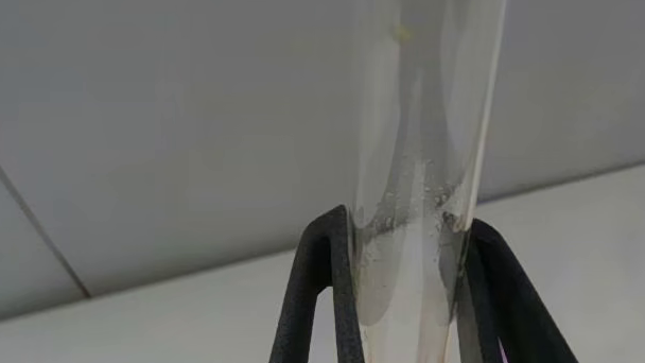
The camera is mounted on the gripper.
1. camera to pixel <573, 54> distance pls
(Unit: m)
The camera is 0.352 m from pixel <573, 54>.
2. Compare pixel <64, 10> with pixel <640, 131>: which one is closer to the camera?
pixel <64, 10>
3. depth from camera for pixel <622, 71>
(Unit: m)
I'd estimate 0.367 m.
